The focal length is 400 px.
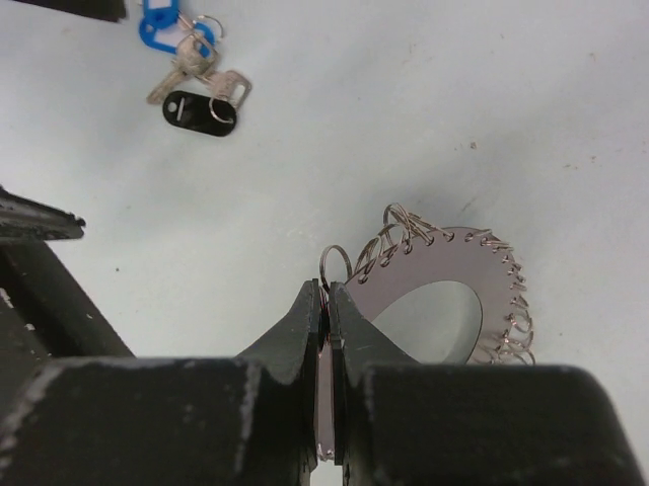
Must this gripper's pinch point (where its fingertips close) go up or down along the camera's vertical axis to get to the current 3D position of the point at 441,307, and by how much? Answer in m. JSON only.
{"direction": "down", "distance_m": 0.021}

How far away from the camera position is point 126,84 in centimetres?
24.8

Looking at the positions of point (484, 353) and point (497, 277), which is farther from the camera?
point (484, 353)

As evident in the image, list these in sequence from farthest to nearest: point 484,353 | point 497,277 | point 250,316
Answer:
point 250,316, point 484,353, point 497,277

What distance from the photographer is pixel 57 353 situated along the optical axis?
0.256 metres

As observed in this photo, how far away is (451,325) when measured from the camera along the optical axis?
0.240 metres

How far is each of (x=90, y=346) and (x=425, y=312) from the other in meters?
0.218

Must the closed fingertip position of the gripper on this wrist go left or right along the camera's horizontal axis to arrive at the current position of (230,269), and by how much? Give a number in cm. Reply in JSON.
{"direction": "left", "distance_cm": 6.0}

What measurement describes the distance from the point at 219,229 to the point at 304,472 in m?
0.188

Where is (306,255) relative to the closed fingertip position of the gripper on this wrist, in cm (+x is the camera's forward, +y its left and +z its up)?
(9.5, 1.2, 1.1)

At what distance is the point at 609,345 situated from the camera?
0.774ft

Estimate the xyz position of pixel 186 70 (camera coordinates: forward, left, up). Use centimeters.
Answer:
(24.3, 8.8, 10.8)

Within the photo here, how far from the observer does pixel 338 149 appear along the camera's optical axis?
24.2cm

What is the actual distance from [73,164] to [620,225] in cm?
34.0

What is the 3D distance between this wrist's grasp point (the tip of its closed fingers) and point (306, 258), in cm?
9.6

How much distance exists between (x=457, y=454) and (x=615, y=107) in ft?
0.908

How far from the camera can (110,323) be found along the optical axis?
9.93 inches

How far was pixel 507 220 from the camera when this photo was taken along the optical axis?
0.238 metres

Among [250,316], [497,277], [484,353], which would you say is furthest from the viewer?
[250,316]

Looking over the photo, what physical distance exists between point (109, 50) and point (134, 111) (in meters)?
0.043

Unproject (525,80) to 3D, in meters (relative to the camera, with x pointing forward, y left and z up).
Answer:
(0.235, -0.118, 0.099)

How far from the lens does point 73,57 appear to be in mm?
249

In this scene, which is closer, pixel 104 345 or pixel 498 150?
pixel 498 150

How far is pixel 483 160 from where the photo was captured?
0.779 feet

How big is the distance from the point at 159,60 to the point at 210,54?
3.3 cm

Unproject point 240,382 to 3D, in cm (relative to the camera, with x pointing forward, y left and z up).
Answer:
(3.4, 0.7, -1.2)
